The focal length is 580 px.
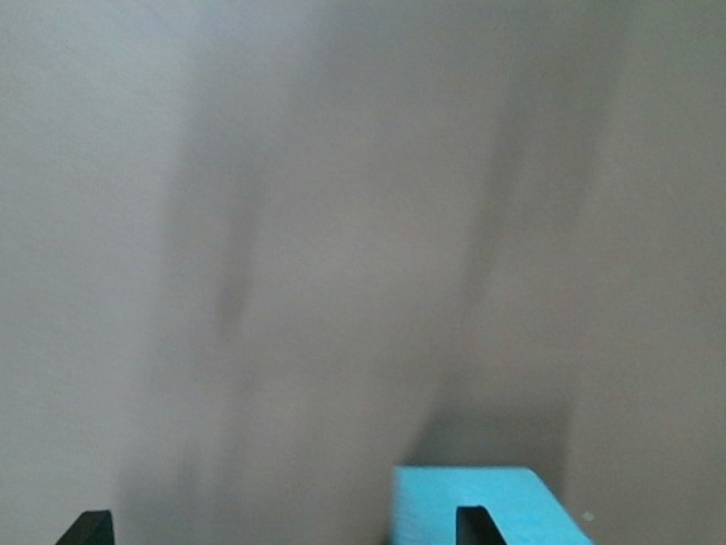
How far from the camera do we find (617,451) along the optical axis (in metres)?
0.276

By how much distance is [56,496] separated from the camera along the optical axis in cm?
21.9

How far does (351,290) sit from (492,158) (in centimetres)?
7.8

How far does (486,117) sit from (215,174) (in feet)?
0.358

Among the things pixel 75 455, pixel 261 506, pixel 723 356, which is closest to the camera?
pixel 75 455

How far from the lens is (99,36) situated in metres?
0.201

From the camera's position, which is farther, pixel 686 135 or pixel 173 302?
pixel 686 135

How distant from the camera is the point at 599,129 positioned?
0.249 metres

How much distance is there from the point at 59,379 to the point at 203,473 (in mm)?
69

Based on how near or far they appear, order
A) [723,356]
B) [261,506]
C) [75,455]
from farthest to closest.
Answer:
[723,356], [261,506], [75,455]

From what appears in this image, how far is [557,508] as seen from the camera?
23.5cm

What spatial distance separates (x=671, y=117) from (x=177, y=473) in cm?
25.4

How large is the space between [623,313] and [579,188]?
0.061 m

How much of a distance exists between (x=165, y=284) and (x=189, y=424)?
0.189 ft

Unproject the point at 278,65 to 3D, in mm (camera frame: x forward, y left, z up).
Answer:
(217, 32, 76)

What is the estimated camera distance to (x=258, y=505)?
24.0 centimetres

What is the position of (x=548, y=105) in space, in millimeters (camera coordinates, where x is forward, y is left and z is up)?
(242, -74, 67)

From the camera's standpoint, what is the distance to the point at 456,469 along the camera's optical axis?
259 mm

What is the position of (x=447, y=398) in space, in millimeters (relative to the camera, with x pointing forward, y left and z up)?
(253, -37, -55)

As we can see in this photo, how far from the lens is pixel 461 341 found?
9.87 inches

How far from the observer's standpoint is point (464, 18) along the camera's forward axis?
0.229 metres

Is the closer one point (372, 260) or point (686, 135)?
point (372, 260)

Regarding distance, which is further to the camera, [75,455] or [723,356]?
[723,356]
